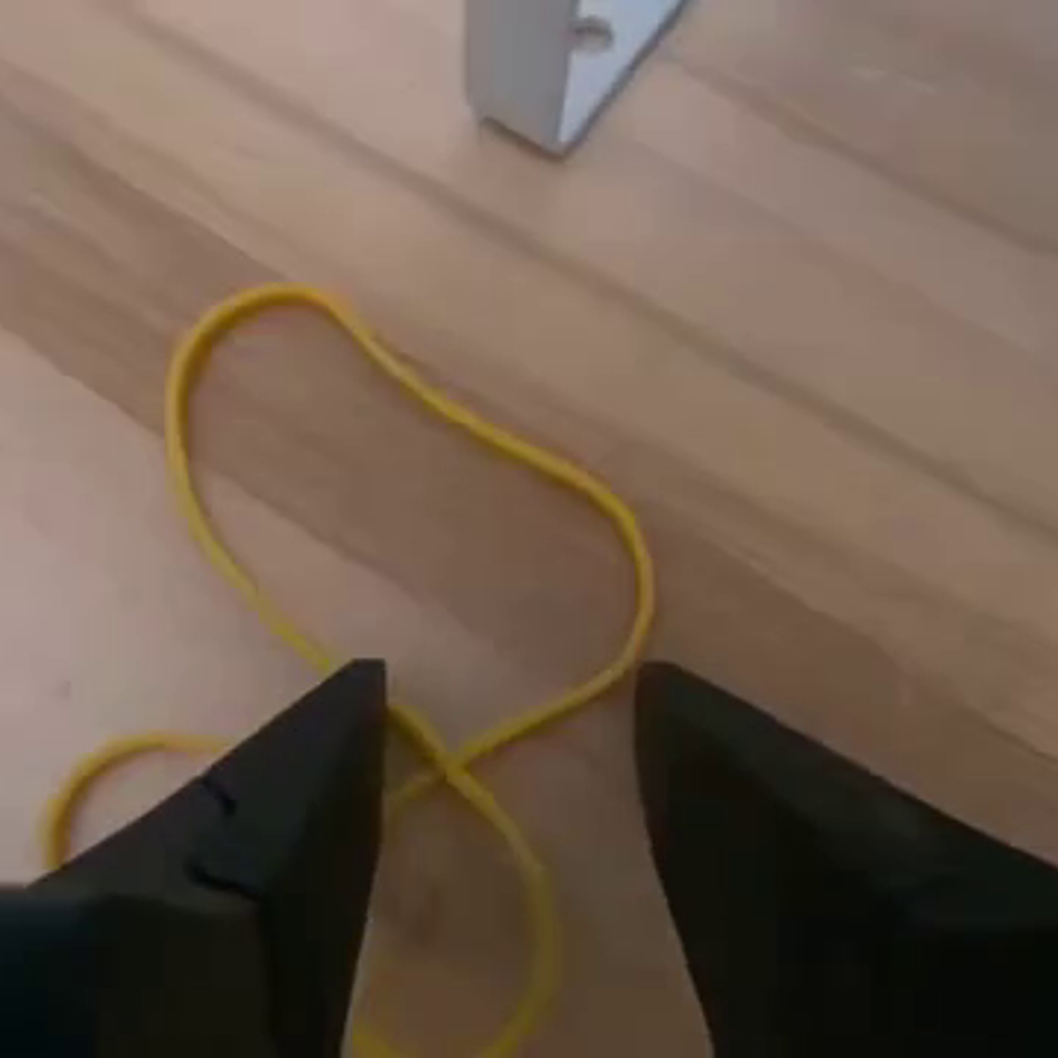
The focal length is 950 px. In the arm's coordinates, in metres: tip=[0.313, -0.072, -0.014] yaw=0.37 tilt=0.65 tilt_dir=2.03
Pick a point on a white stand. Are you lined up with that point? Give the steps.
White stand: at (553, 48)
Spot straight below the gripper: (530, 697)
Offset right in the image ~ 0.004 m
Offset up in the image ~ 0.078 m
Image right, in the arm's axes = (cos(yaw), sin(yaw)) = (cos(0.37), sin(0.37)) = (0.932, 0.362)
Image up, in the arm's axes = (-sin(yaw), cos(yaw)) = (-0.362, 0.932)
Move = offset right * image right + offset up * image up = 0.004 * (0.932, 0.362) + 0.078 * (-0.362, 0.932) = (-0.025, 0.074) m
Target = tip + move = (0.313, -0.072) + (-0.025, 0.074) = (0.288, 0.002) m
Length of the move = sqrt((-0.025)**2 + 0.074**2) = 0.078 m
Lined up (within 0.02 m)? 0.078 >= 0.02, so no
